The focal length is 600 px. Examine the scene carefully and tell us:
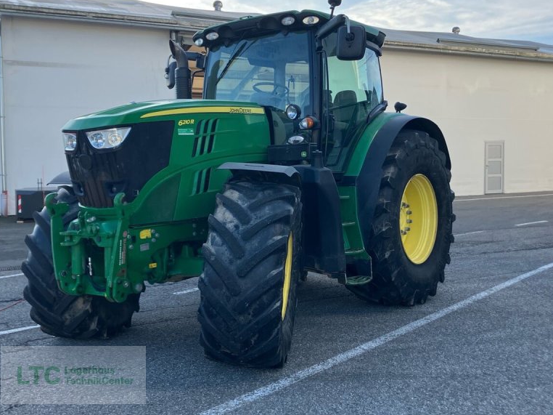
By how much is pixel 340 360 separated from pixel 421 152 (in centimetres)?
239

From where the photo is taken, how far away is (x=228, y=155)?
451 centimetres

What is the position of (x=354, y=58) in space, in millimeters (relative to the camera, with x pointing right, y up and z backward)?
(589, 1124, -4515)

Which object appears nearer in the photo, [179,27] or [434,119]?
[179,27]

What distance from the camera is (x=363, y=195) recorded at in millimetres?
5155

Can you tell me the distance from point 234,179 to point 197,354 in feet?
4.25

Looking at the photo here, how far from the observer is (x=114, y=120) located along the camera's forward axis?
4.01 meters

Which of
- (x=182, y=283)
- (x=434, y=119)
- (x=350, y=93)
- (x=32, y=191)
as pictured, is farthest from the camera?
(x=434, y=119)

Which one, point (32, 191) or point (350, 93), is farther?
point (32, 191)

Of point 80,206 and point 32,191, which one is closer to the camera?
point 80,206

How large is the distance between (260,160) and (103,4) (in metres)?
14.6

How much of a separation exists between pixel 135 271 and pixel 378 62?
3616 millimetres

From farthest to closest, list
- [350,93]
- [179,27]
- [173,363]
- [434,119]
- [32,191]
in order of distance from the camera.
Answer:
[434,119]
[179,27]
[32,191]
[350,93]
[173,363]

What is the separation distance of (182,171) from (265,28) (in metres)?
1.60

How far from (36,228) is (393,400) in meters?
2.96

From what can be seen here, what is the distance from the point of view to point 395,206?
526 cm

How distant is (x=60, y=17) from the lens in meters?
14.0

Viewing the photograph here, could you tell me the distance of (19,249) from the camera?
9.95m

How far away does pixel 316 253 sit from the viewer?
4617 millimetres

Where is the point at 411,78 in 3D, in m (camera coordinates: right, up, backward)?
(4.48, 4.28, -19.81)

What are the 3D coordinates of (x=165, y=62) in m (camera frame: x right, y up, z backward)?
(-2.89, 3.76, -15.48)

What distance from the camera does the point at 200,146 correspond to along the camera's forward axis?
14.3ft

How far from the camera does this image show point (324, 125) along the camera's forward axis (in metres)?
5.08
